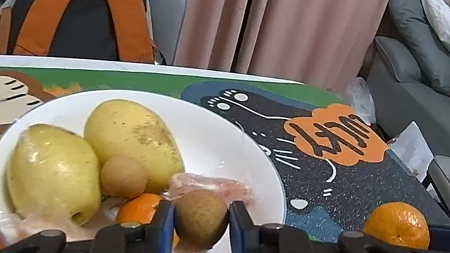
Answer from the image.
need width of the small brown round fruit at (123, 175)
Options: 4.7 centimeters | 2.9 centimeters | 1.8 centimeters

2.9 centimeters

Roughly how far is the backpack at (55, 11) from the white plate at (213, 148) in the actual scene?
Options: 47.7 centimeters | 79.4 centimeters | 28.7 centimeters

47.7 centimeters

